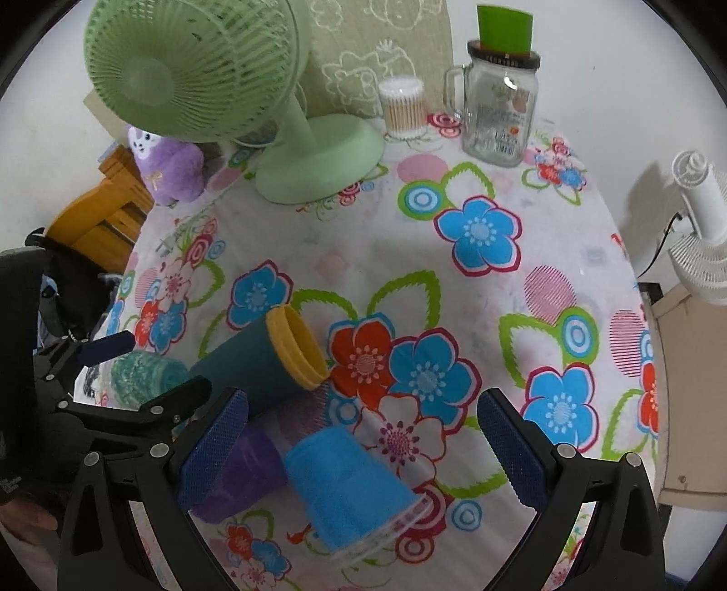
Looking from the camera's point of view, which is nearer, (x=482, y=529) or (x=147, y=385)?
(x=482, y=529)

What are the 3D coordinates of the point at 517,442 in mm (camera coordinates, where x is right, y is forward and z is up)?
(51, 74, -43)

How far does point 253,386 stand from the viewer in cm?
17.8

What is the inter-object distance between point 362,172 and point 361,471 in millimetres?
293

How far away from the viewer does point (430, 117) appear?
323 mm

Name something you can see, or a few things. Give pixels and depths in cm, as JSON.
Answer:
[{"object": "floral tablecloth", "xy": [500, 282], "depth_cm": 21.7}]

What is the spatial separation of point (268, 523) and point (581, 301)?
0.34 m

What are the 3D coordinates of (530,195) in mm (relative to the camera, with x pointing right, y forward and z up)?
(181, 242, 124)

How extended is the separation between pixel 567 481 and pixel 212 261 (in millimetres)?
361

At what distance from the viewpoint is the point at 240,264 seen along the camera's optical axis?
28.7cm

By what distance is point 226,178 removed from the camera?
1.203 feet

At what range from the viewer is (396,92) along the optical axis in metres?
0.25

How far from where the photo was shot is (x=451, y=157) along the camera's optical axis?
11.14 inches

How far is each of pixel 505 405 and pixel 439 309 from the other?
0.14 metres

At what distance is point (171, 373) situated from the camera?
214 mm

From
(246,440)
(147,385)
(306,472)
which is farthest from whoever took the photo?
(147,385)

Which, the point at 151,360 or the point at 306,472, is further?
the point at 151,360

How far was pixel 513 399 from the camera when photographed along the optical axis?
0.595ft
